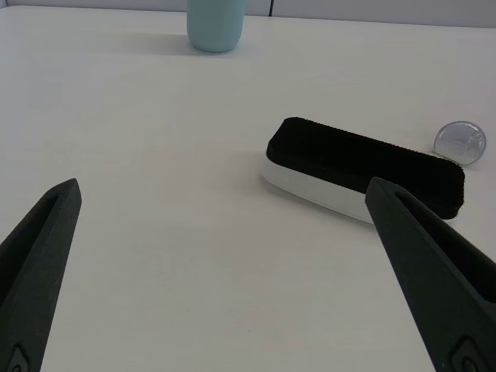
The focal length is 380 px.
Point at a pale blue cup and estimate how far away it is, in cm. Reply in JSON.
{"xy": [216, 7], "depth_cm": 42.9}
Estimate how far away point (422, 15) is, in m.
0.571
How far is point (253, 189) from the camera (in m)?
0.279
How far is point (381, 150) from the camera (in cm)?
26.5
